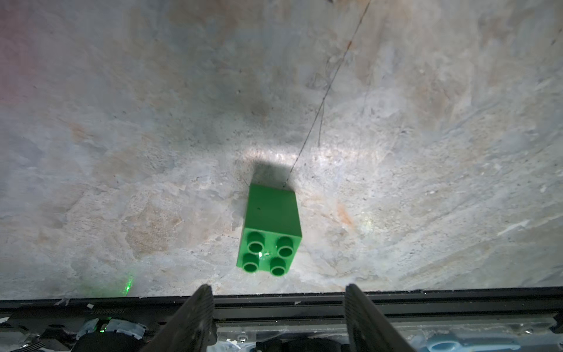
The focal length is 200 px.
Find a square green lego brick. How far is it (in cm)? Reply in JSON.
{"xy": [270, 238], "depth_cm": 10.9}
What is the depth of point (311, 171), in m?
0.13
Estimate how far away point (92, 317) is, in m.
0.19
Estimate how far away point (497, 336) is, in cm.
24.8
